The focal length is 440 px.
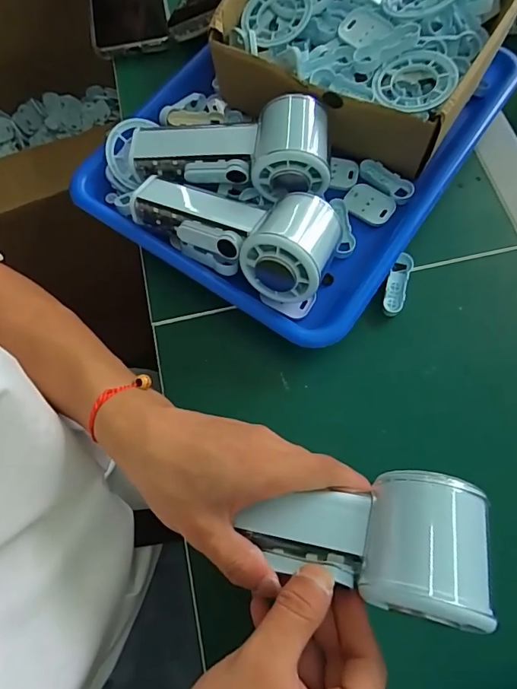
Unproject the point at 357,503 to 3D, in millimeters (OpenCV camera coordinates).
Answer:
(51, 82, 225)

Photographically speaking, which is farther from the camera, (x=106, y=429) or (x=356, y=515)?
(x=106, y=429)

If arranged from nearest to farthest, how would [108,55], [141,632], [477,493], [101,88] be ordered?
[477,493]
[141,632]
[108,55]
[101,88]

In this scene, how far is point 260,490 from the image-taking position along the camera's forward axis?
22.1 cm

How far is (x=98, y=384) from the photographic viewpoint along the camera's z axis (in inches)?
10.60

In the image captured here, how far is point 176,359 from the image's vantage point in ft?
1.102

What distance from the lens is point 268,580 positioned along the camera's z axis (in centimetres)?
21.9

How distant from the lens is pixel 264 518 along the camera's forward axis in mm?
234

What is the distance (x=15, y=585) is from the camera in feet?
0.806

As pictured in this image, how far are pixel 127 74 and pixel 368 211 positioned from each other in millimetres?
300

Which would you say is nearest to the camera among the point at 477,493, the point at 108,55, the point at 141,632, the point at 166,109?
the point at 477,493

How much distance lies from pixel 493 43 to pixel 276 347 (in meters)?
0.254

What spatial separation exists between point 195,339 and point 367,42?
25.5 cm

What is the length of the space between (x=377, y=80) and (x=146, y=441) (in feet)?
0.974

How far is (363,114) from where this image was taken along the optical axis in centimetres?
31.8

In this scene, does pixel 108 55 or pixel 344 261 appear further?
pixel 108 55

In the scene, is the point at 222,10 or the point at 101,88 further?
the point at 101,88

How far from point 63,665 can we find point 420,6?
0.491 metres

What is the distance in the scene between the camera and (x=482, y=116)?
0.354 m

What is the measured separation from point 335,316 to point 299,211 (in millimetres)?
78

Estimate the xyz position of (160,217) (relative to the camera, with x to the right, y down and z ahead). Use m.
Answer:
(-0.074, -0.096, 0.332)

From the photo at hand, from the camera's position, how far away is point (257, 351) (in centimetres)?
33.7

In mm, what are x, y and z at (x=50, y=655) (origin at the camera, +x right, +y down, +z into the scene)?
(-113, 169, 239)
